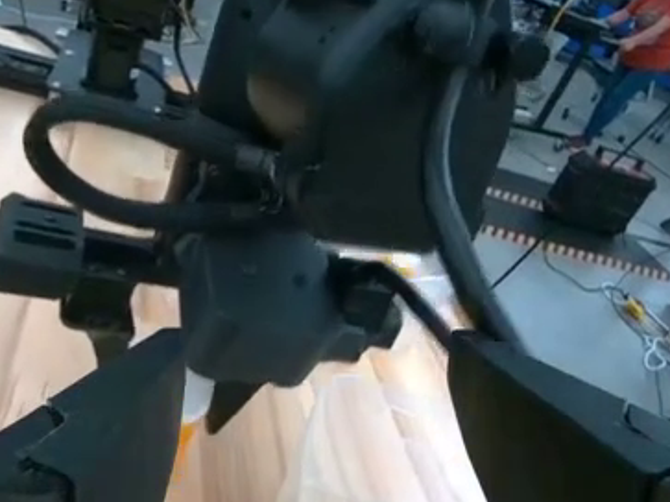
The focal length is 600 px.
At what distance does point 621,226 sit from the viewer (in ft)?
12.415

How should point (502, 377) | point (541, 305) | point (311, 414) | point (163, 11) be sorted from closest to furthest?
point (502, 377), point (311, 414), point (163, 11), point (541, 305)

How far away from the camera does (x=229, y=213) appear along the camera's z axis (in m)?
0.195

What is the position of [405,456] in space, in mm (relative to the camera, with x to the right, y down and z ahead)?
(45, 136, 402)

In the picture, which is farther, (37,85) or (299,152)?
(37,85)

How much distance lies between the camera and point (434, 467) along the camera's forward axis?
1.330 ft

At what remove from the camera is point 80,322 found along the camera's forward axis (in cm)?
22.4

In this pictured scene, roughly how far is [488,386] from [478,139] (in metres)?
0.089

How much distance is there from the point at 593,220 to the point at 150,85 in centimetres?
352.7

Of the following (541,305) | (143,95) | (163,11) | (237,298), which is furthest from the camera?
(541,305)

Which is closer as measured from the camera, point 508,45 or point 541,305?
point 508,45

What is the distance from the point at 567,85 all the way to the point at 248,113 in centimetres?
502.2

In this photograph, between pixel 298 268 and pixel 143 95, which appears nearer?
pixel 298 268

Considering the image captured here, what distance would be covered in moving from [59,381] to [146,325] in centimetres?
7.8

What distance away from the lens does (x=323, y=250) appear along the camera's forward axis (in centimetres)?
20.9

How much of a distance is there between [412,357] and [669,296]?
3472 millimetres

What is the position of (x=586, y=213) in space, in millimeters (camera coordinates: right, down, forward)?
(1477, -225, 3711)

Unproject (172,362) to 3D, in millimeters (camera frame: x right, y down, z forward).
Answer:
(-25, 17, 89)

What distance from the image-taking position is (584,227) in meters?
3.774

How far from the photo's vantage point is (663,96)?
477.1 cm

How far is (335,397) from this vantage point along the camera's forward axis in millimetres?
421

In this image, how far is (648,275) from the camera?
360.8 cm

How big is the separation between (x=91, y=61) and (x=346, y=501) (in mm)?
516
